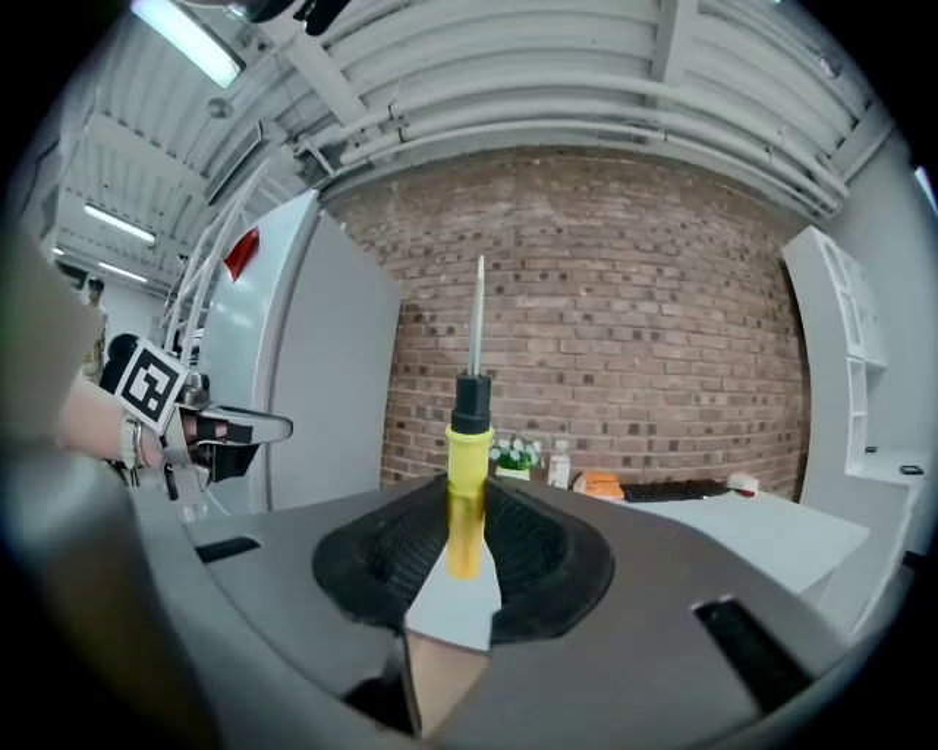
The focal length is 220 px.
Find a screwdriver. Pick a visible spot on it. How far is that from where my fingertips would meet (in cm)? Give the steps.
Where the fingertips would meet: at (453, 475), depth ~ 10.7 cm
Screwdriver: at (471, 434), depth ~ 10.3 cm
Forward = object depth - fingertip depth = 10.3 - 10.7 = -0.4 cm
Right of the fingertips ~ 0.9 cm
Down from the fingertips ~ -2.3 cm
Distance = sqrt(forward**2 + right**2 + down**2) = sqrt((-0.4)**2 + 0.9**2 + (-2.3)**2) = 2.5 cm
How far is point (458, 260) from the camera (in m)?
0.97
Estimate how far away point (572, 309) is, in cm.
80.7
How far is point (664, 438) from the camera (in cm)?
65.0
